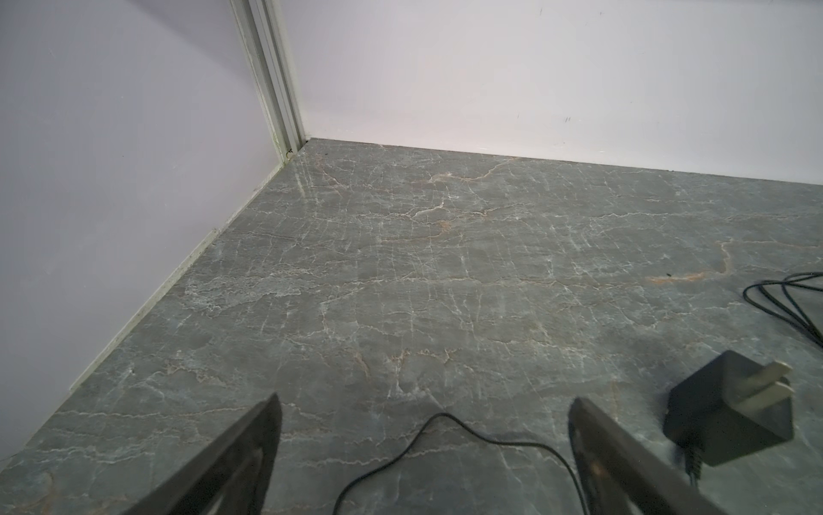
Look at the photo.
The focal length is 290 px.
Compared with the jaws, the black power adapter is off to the right.
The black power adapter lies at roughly 137 millimeters from the camera.
